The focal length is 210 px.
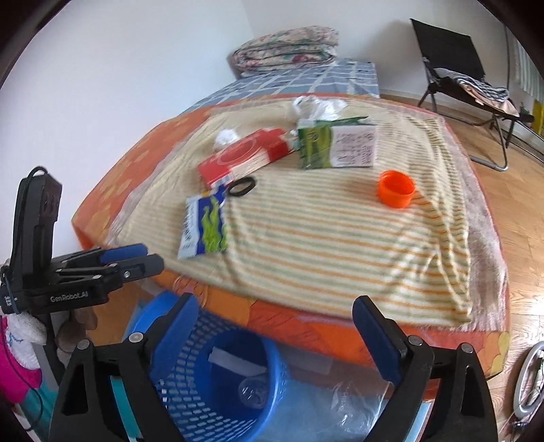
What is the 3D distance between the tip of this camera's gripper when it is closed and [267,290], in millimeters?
69

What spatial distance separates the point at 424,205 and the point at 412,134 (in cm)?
19.7

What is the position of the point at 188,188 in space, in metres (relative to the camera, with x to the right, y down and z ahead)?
(-0.142, -0.079, 0.323)

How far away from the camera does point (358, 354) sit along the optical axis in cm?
15.0

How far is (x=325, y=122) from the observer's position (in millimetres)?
244

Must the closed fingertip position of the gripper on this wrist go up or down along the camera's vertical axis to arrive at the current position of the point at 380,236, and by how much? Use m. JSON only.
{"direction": "up", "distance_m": 0.036}

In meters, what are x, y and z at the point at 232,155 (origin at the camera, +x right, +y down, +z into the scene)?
(-0.064, -0.125, 0.304)

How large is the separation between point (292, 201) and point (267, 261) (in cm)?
8.4

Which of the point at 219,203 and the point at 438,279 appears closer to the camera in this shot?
the point at 438,279

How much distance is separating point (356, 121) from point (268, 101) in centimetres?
36.7

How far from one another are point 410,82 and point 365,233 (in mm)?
1839

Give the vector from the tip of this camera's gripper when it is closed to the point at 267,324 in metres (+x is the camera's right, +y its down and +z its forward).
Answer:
(-0.007, 0.045, 0.053)

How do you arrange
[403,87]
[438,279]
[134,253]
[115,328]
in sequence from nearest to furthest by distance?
[438,279], [134,253], [115,328], [403,87]

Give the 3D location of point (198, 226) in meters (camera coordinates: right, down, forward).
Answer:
(-0.094, -0.013, 0.249)

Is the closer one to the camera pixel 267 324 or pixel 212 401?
pixel 267 324

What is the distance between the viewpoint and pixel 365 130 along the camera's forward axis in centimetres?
22.0

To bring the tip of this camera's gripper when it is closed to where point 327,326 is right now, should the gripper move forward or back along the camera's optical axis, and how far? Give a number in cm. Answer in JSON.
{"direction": "forward", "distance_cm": 4.0}

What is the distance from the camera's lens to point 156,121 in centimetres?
84.1

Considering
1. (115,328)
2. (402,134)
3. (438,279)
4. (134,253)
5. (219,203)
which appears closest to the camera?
(438,279)

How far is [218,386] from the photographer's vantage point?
36.9cm

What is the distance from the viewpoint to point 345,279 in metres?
0.187

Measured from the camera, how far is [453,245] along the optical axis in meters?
0.164

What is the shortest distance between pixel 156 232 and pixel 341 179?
278mm

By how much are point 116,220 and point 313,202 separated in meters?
0.393

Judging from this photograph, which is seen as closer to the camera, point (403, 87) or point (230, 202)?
point (230, 202)

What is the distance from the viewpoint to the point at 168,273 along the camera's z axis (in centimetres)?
23.9

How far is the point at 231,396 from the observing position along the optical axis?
0.344 m
